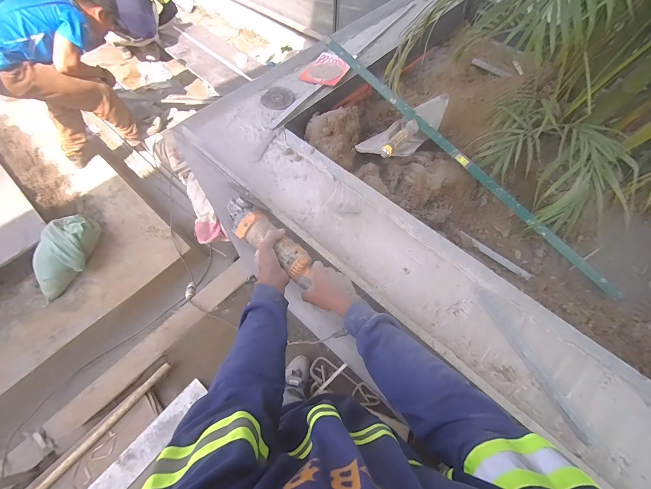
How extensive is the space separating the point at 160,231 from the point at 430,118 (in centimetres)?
167.2

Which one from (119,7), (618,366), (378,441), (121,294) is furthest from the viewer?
(119,7)

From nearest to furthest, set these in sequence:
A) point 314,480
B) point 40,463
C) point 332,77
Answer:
point 314,480 < point 332,77 < point 40,463

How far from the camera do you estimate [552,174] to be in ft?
2.427

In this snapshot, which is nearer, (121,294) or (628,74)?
(628,74)

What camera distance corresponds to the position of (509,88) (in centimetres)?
79.5

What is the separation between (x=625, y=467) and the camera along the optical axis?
474 millimetres

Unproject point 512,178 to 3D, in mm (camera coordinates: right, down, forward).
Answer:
(524, -185, 792)

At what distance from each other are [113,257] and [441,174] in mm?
1821

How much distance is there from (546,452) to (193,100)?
2525 millimetres

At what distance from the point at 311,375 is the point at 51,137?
2.159 metres

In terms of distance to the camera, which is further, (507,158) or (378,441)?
(507,158)

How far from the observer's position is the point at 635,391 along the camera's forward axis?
0.526 m

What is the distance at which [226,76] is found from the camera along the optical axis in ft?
6.654

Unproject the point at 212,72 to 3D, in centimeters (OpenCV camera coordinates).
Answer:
(-82.6, -125.6, 207.0)

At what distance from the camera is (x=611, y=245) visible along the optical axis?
77.4 cm

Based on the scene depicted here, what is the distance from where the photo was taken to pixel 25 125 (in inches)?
68.47

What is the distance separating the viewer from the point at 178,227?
1.817m

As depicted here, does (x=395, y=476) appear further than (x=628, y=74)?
No

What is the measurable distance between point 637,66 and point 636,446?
0.745m

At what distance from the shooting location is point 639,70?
0.600 meters

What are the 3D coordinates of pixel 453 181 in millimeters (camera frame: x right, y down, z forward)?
(349, -170, 770)

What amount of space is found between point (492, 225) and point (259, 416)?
2.575 ft
